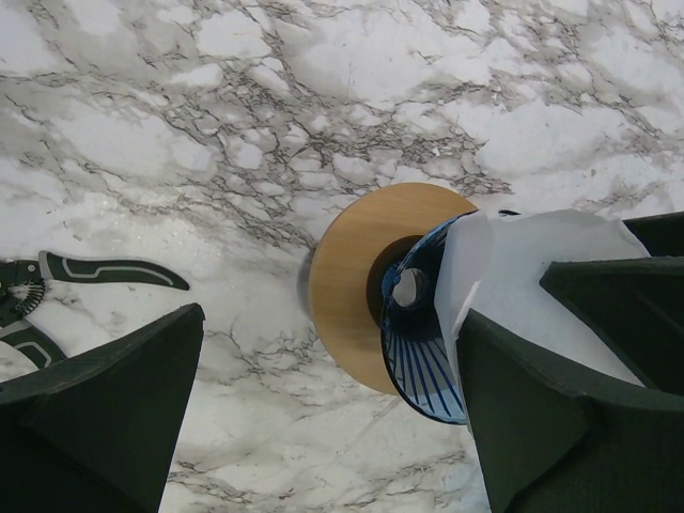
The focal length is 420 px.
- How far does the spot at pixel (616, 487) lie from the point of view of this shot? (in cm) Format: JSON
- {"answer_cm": 6.2}
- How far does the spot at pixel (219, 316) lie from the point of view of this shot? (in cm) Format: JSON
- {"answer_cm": 34.4}
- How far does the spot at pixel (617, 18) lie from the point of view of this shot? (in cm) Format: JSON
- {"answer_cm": 44.9}
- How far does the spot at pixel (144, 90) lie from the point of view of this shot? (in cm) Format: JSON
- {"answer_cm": 32.6}
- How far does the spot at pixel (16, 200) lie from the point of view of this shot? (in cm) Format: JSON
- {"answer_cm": 30.4}
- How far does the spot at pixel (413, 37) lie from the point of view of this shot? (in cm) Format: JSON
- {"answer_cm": 38.6}
